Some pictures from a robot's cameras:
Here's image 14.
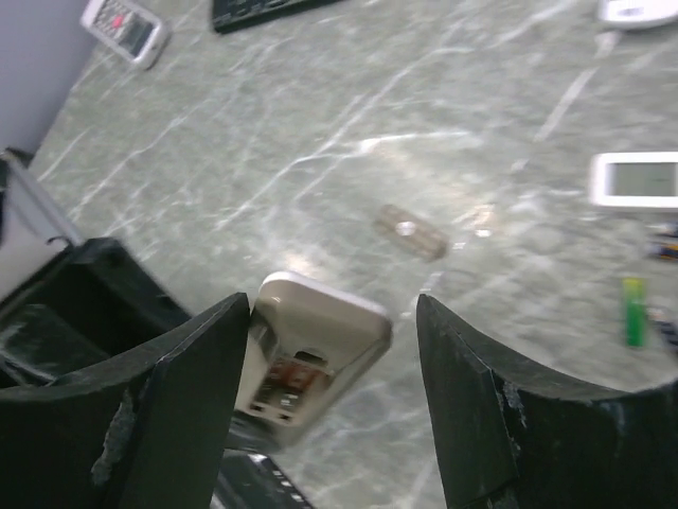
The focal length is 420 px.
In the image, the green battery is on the right.
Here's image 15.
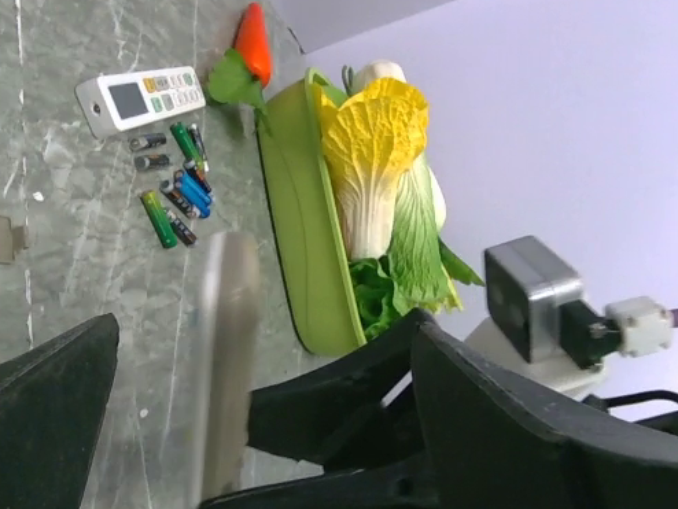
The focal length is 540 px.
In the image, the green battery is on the left.
